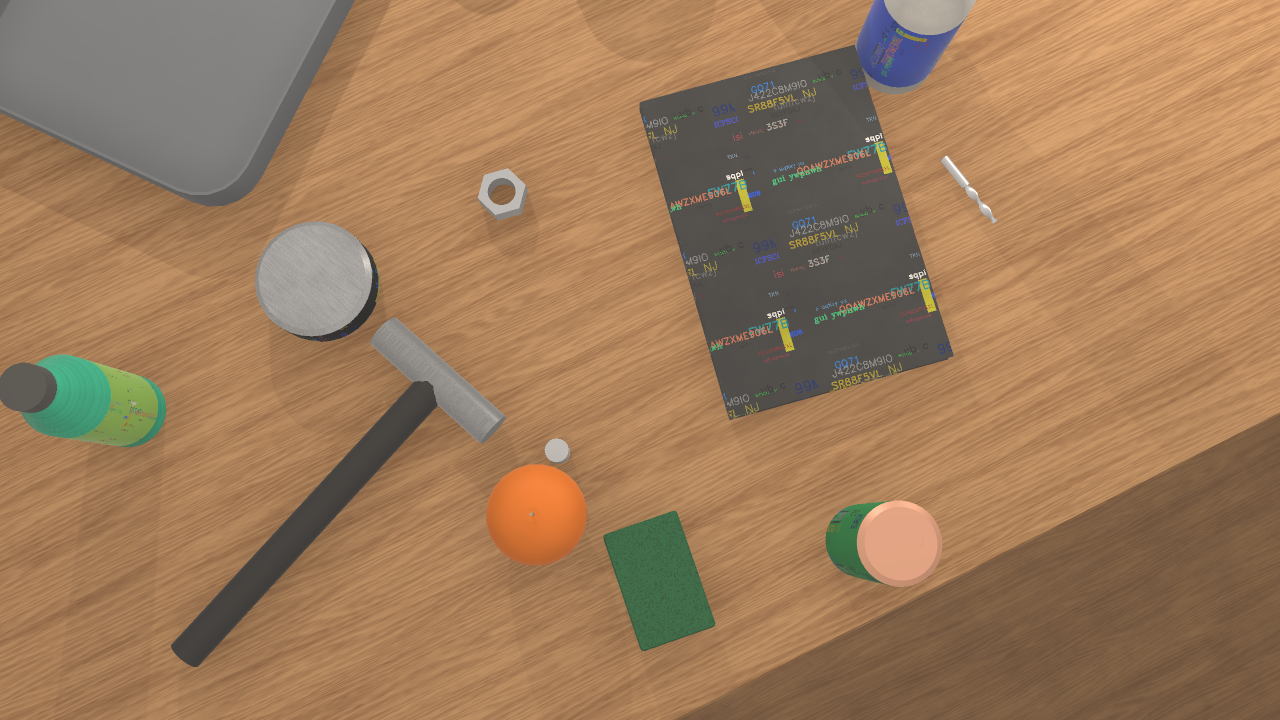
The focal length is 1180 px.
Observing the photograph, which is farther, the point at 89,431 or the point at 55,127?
the point at 55,127

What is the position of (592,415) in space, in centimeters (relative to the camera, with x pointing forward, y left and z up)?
(87.3, 3.5, -4.1)

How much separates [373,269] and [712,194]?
0.841 ft

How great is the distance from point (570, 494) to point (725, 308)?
18.0cm

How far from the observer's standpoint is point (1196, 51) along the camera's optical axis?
91.2cm

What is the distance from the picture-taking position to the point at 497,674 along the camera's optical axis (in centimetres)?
84.7

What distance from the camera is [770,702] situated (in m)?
1.543

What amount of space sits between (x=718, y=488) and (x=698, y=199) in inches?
8.46

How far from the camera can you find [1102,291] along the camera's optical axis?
0.886 m

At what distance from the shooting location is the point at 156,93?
0.904 metres

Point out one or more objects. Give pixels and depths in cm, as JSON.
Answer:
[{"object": "cap", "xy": [557, 451], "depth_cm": 84.7}, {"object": "hammer", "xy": [345, 480], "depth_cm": 84.1}]

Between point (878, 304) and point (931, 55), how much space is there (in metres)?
0.181

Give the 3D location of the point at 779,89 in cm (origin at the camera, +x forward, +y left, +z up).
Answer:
(89.0, -10.5, 20.4)

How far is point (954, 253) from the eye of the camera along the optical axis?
2.919 ft

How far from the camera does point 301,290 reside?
2.790ft

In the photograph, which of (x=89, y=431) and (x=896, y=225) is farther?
(x=896, y=225)

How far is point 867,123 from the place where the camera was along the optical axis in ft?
2.909
